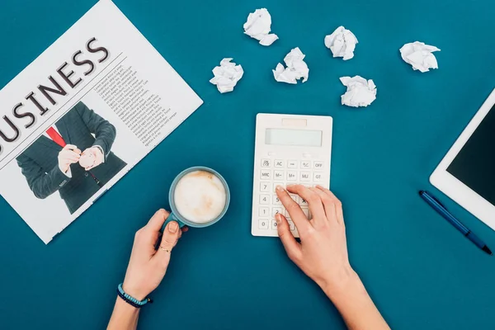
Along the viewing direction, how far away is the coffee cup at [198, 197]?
0.751 m.

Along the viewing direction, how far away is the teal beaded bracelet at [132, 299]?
0.787 m.

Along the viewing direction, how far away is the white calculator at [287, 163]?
0.815 m.

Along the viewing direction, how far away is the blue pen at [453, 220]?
0.811 m.

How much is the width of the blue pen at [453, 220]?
0.010 m.

